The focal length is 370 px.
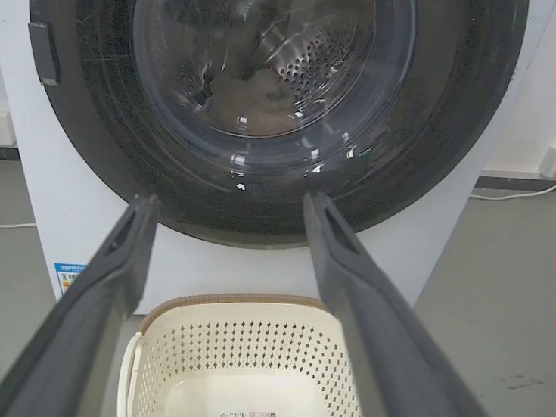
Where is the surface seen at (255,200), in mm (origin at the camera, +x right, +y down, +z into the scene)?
(-27, -9, 451)

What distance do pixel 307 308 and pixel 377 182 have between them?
208mm

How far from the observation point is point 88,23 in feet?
1.136

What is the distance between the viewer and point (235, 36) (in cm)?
41.9

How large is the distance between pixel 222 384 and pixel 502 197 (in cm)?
101.2

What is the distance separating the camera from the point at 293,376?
587 millimetres

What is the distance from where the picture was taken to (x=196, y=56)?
1.383ft

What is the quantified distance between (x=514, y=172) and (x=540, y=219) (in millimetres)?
160

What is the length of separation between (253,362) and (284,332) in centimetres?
7.7

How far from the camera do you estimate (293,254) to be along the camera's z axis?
0.562 meters

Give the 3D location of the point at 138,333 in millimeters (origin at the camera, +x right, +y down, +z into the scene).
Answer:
(-173, 156, 441)

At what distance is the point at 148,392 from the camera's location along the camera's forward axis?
46.9cm

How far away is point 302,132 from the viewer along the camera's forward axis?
0.485 meters

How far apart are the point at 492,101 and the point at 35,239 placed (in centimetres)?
83.4

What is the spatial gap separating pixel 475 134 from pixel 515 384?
494 mm

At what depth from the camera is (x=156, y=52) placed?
1.319 ft

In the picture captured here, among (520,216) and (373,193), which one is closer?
(373,193)

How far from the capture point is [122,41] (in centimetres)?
37.4

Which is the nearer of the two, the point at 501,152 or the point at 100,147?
the point at 100,147

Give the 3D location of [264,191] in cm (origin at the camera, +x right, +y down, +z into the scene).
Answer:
(-1.6, -2.0, 45.2)

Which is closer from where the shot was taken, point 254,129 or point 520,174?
point 254,129

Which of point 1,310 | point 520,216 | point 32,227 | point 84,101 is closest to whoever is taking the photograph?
point 84,101

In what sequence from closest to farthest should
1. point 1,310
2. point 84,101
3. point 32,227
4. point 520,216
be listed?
1. point 84,101
2. point 1,310
3. point 32,227
4. point 520,216
